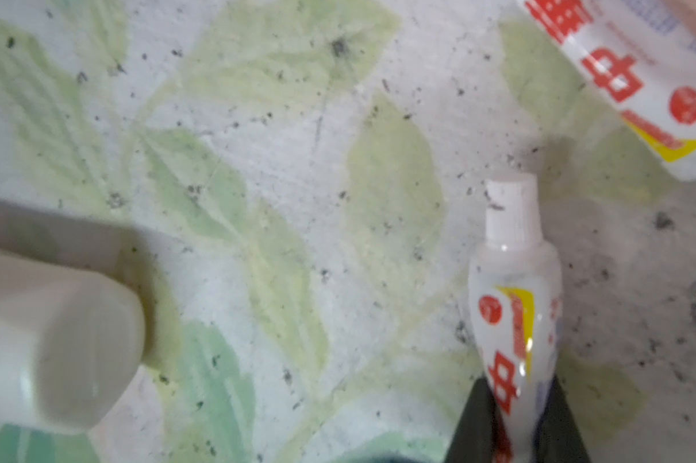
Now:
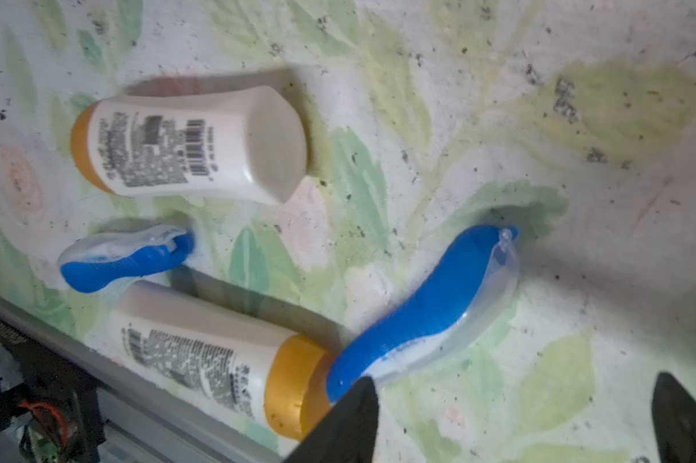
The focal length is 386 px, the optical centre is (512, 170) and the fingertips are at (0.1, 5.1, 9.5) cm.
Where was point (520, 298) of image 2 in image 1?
out of view
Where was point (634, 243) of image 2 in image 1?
out of view
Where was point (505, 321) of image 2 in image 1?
out of view
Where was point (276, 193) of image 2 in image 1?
[77, 424]
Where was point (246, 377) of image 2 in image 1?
out of view
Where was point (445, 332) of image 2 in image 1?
out of view
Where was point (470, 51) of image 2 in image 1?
[392, 287]
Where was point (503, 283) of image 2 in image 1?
out of view
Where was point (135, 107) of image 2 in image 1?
out of view
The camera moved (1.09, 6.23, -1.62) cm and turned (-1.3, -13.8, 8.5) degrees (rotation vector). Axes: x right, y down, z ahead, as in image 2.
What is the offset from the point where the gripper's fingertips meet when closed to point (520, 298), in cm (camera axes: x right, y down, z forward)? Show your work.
In image 1: out of view, so can't triangulate
Estimated depth ≈ 13.0 cm
Right of the camera ≈ 0.3 cm
Down from the camera ≈ 4.0 cm
From the fingertips = (right, down, depth) - fingertips = (0.3, 4.0, 13.0) - (0.1, 5.1, 9.5) = (0.2, -1.1, 3.5) cm
Would the fingertips close on that exact spot? no
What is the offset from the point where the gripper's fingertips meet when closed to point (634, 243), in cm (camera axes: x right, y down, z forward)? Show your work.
In image 1: out of view, so can't triangulate
Estimated depth ≈ 11.4 cm
Right of the camera ≈ 3.6 cm
Down from the camera ≈ 2.0 cm
From the fingertips = (right, down, depth) - fingertips = (3.6, 2.0, 11.4) - (0.1, 5.1, 9.5) = (3.5, -3.1, 1.9) cm
Would the fingertips close on that exact spot? no
